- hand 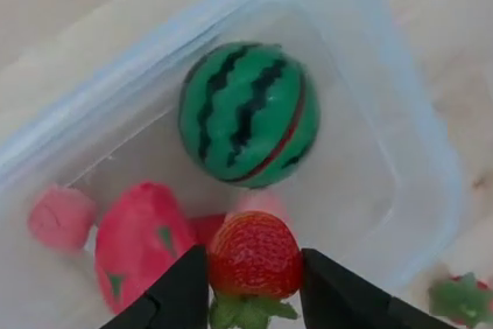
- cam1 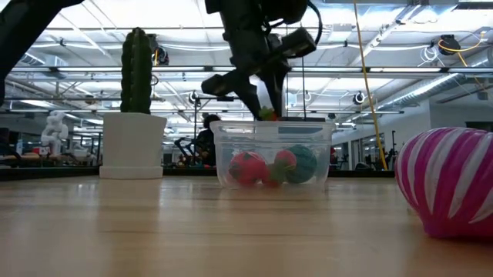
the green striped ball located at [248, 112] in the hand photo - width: 0.056m
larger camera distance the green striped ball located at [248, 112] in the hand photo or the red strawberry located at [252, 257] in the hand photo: The green striped ball
